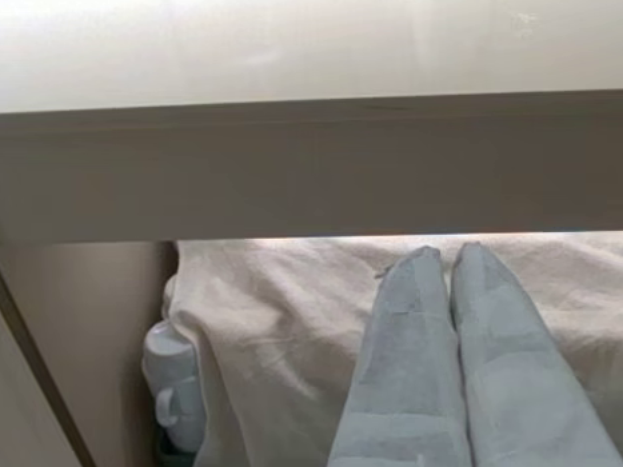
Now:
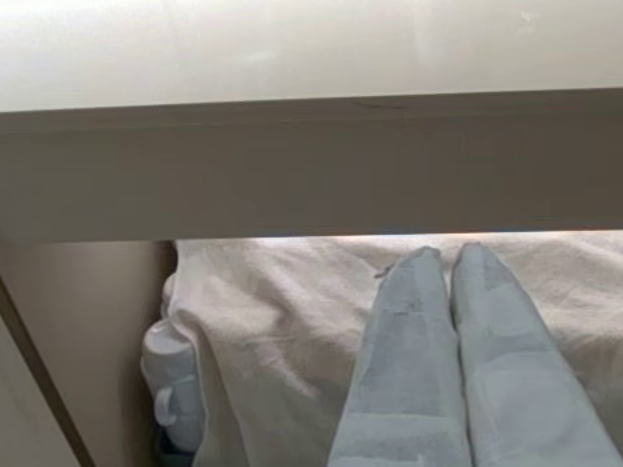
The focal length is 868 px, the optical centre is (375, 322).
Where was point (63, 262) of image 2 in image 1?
[65, 263]
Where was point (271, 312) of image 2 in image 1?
[272, 314]
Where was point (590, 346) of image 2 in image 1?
[589, 347]
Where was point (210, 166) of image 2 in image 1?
[211, 166]
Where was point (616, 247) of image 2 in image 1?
[615, 248]
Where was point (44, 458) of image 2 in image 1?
[46, 458]
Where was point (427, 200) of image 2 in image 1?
[427, 201]
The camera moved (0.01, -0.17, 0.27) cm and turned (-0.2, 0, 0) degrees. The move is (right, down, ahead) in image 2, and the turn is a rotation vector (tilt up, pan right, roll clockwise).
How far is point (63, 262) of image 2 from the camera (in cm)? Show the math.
Match in image 1: (65, 263)
Lens distortion: small
Corrected for the turn = (65, 263) rotated by (0.2, 0, 0) degrees = (65, 260)
Shift in x = 65 - 63 = 2 px, too small to triangulate
Depth by eye ≈ 69.1 cm
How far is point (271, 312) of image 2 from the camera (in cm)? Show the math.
Match in image 1: (272, 314)
Lens distortion: small
Corrected for the turn = (272, 314) rotated by (0.2, 0, 0) degrees = (272, 311)
Shift in x = 272 - 271 = 1 px, too small to triangulate
Depth by eye ≈ 82.2 cm
